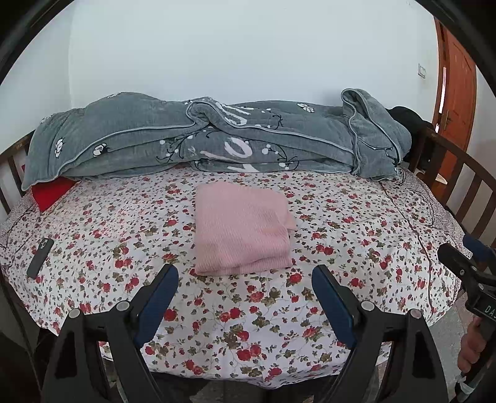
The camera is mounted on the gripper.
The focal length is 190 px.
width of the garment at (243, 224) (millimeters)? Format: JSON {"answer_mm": 200}
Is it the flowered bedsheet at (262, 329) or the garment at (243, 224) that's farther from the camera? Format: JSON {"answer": "garment"}
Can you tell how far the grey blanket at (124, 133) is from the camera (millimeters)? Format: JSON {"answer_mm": 507}
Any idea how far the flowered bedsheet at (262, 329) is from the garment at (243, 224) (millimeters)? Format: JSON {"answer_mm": 187}
